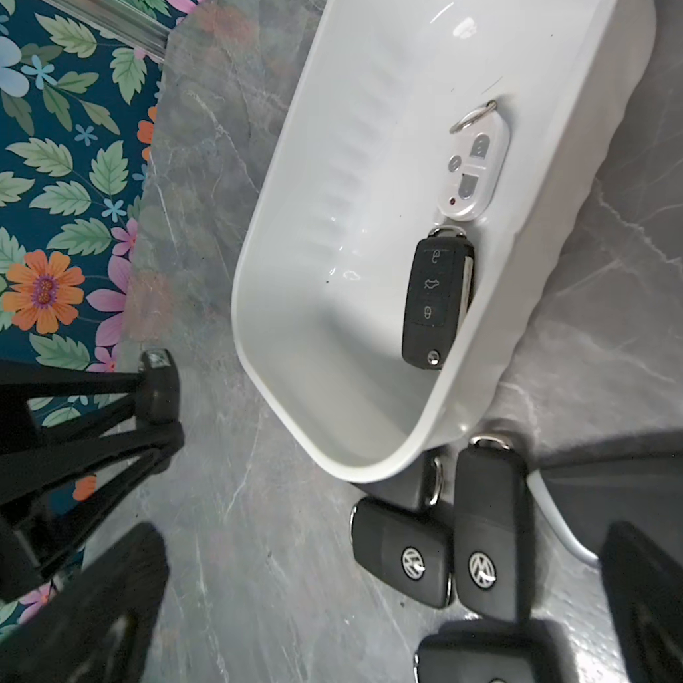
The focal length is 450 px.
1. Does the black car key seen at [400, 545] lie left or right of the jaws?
Right.
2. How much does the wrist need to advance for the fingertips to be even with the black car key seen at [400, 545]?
About 0.080 m.
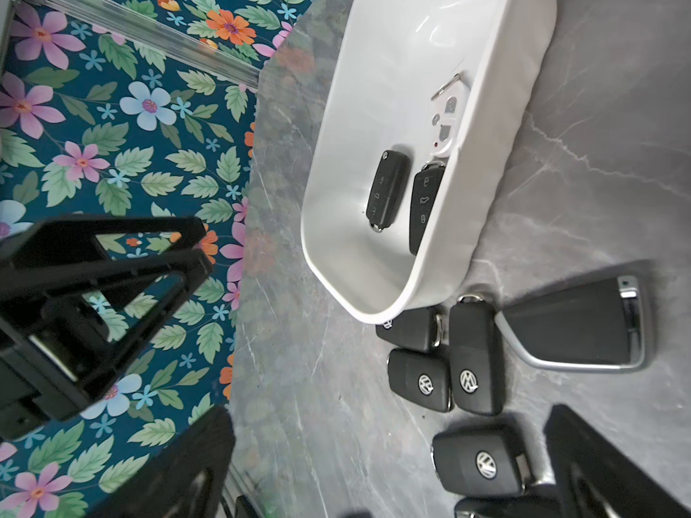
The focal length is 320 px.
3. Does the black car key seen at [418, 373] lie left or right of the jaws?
Right.
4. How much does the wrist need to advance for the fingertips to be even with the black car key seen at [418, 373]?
About 0.104 m.
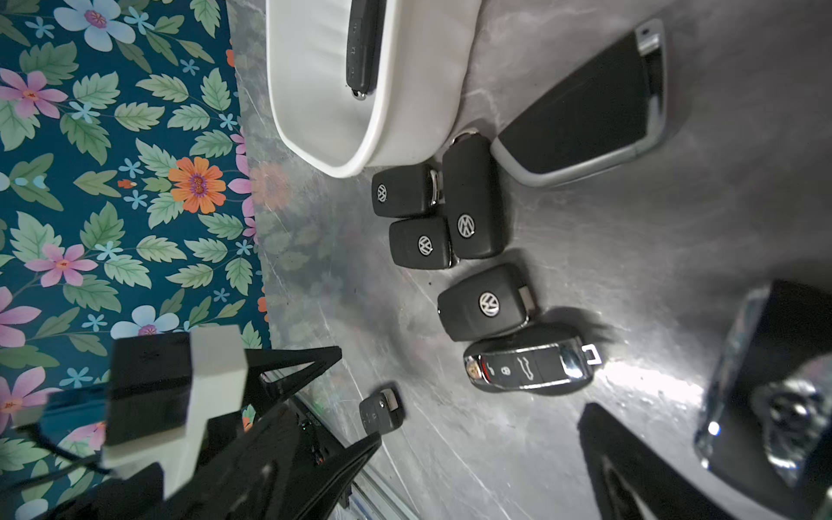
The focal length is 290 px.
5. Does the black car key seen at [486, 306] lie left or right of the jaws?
Right.
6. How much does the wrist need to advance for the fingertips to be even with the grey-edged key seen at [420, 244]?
About 0.111 m.
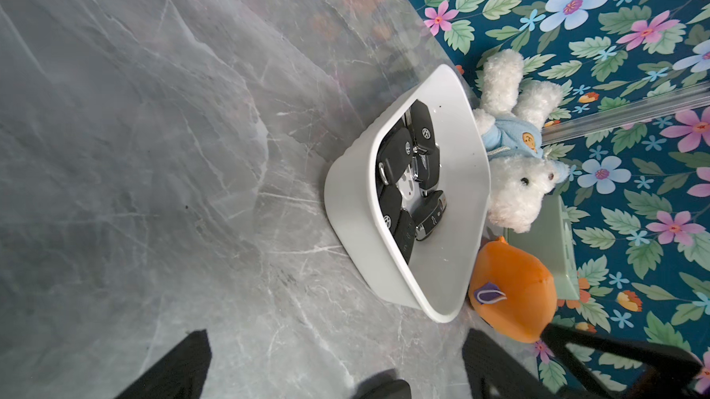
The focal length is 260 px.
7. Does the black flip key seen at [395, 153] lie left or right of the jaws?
Right.
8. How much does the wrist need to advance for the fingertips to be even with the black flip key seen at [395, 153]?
About 0.182 m.
